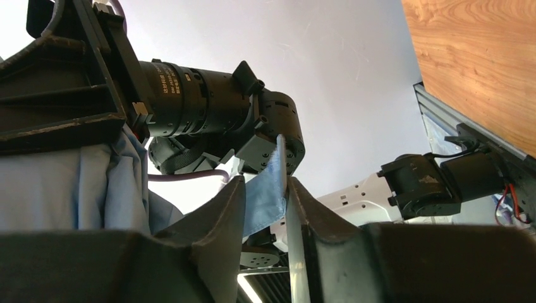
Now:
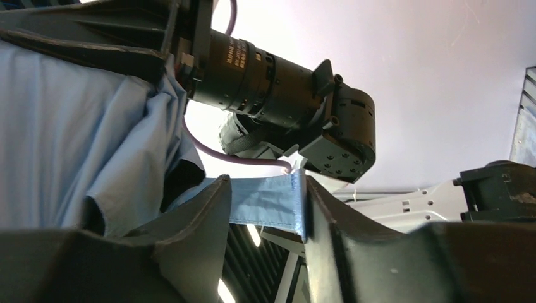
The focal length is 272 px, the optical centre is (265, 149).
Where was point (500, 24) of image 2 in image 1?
[382, 60]
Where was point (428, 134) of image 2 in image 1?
[365, 151]
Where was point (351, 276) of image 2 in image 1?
on the gripper
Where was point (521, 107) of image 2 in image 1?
[422, 114]
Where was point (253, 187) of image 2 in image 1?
moved
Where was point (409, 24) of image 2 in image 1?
[319, 72]
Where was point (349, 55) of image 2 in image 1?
hidden
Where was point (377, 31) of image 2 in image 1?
[297, 81]
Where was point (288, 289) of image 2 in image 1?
out of view
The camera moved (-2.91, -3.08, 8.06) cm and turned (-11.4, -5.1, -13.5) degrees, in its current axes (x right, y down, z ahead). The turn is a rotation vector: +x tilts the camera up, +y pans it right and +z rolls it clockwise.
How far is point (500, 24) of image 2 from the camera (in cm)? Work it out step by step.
Match in image 1: (382, 60)
Lens distortion: small
Without the rotation = (382, 60) rotated by (11.4, 5.1, 13.5) degrees = (450, 28)
Disparity in x = 450 − 500 = -50 px
Pixels from centre = 450 − 265 = 185 px
Depth = (focal length × move right − pixels from centre × move ahead) / disparity = (272 × (-2.91) − 185 × 8.06) / (-50) = (-791.52 − 1491.1) / (-50) = -2282.62 / (-50) = 45.7 cm
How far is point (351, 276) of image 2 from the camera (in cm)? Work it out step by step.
Match in image 1: it moves with the camera, so can't triangulate
Estimated depth ≈ 6.2 cm
